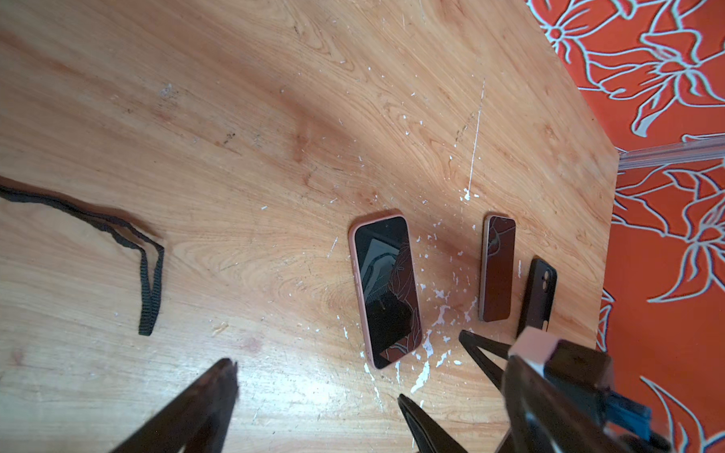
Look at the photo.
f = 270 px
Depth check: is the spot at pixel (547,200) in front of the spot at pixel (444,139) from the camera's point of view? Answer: No
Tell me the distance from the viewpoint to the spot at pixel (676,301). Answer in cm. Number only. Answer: 60.5
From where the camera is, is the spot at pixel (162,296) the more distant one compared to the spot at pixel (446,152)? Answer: No
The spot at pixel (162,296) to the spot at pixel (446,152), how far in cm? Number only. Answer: 33.4
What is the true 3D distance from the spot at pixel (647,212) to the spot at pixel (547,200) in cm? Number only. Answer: 43.8
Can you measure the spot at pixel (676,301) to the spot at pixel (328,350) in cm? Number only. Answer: 81.5
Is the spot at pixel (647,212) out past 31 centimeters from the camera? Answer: Yes
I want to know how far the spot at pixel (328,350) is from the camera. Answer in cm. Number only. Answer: 26.9
